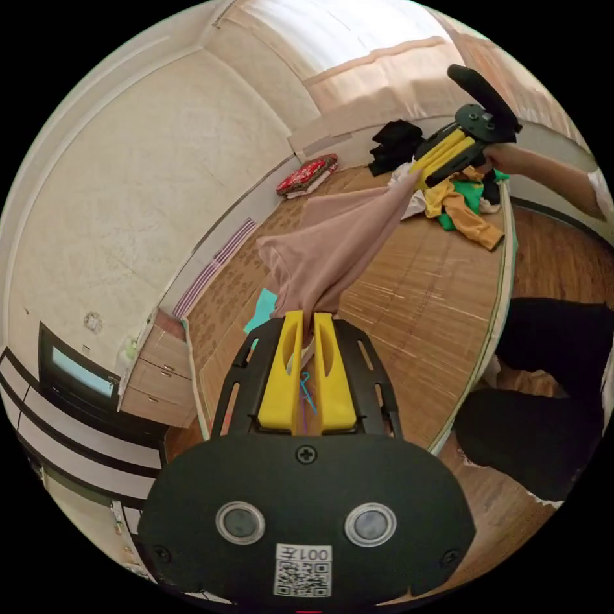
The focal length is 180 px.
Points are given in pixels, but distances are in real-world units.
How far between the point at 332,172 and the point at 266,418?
5.869ft

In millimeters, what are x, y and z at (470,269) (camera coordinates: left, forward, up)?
(-407, 341, 99)

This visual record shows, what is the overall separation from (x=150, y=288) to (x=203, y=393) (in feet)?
3.773

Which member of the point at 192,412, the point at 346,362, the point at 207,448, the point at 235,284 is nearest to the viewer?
the point at 207,448

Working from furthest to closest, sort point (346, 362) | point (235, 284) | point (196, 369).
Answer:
1. point (235, 284)
2. point (196, 369)
3. point (346, 362)

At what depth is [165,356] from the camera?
3.839 feet

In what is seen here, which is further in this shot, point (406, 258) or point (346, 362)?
point (406, 258)

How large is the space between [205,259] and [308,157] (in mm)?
1400

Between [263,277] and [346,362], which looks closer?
[346,362]

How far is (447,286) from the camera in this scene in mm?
361

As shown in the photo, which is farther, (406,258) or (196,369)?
(196,369)

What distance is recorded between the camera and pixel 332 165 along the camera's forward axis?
1.326 m

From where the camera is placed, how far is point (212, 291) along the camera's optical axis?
53.51 inches

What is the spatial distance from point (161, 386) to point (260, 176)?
2.079 metres

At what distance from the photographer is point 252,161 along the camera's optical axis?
1.345 metres

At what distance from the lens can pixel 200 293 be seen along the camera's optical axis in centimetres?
146.9

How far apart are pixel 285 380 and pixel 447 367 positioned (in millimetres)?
356

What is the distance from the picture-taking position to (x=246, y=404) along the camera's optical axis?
65mm

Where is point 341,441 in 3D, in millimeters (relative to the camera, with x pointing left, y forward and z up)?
(-11, 47, -42)

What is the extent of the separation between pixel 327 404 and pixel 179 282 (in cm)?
173.9

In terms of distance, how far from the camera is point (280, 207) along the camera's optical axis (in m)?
1.569

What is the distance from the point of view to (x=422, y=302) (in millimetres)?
385

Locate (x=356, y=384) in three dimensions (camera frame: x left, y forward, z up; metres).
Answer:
(-0.021, 0.073, -0.033)
